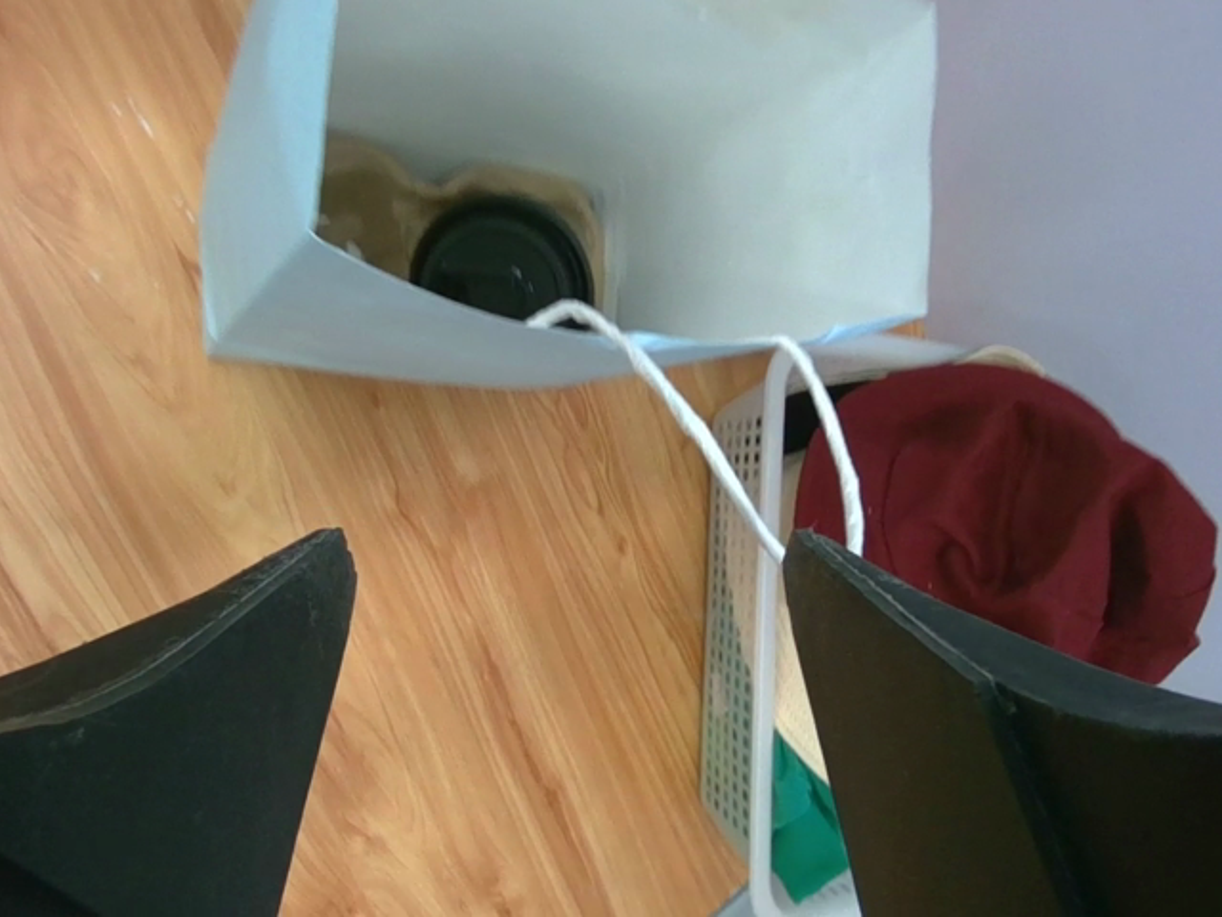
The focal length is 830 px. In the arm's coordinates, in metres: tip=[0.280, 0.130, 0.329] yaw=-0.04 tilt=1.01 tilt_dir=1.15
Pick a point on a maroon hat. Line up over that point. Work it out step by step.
Maroon hat: pixel (1039, 524)
Going straight down, the gripper lands at: (258, 498)
Offset right in the picture ≈ 0.337 m
Offset up in the picture ≈ -0.014 m
Picture right, in the arm's axes = (cos(yaw), sin(yaw)) = (cos(-0.04), sin(-0.04)) = (0.999, -0.040)
Picture up, in the arm's axes = (-sin(yaw), cos(yaw)) = (0.040, 0.999)
Move = offset right × picture right + offset up × picture up = 0.337 × (0.999, -0.040) + (-0.014) × (0.040, 0.999) = (0.336, -0.027) m
New position = tip + move = (0.280, 0.130) + (0.336, -0.027) = (0.616, 0.103) m
Distance to move = √(0.336² + (-0.027)²) = 0.337 m
Lined up before moving (within 0.02 m)? 0.337 ≥ 0.02, so no
